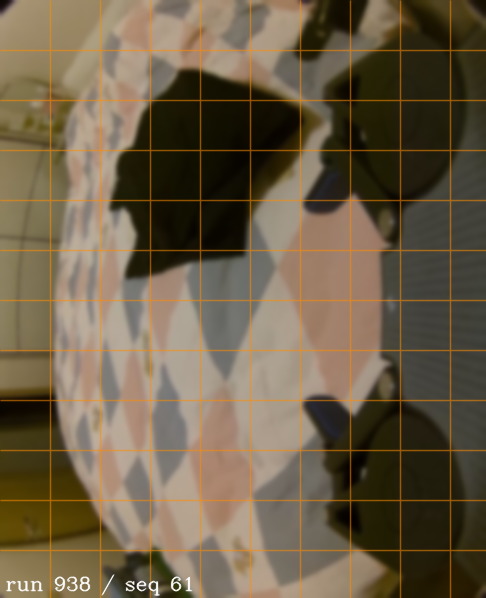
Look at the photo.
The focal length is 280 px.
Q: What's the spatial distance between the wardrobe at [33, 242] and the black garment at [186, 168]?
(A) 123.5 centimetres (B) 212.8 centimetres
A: B
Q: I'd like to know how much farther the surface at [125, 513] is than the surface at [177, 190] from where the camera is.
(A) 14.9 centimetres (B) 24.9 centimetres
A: B
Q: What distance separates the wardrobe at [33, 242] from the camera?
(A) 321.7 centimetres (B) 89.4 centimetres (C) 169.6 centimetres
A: C
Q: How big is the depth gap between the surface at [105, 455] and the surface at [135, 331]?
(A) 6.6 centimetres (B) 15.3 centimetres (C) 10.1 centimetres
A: C
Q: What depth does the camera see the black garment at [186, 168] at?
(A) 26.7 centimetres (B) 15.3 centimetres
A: A
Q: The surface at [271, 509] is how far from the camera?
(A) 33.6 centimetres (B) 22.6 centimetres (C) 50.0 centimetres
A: B
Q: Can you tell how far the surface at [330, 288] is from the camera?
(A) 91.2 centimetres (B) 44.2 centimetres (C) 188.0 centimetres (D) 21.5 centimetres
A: D
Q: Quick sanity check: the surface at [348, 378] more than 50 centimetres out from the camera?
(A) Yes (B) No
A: B
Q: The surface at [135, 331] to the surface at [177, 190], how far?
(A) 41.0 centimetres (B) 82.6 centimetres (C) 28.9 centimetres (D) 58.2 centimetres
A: C
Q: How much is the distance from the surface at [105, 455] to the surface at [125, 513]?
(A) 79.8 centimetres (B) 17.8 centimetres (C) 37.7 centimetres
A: B
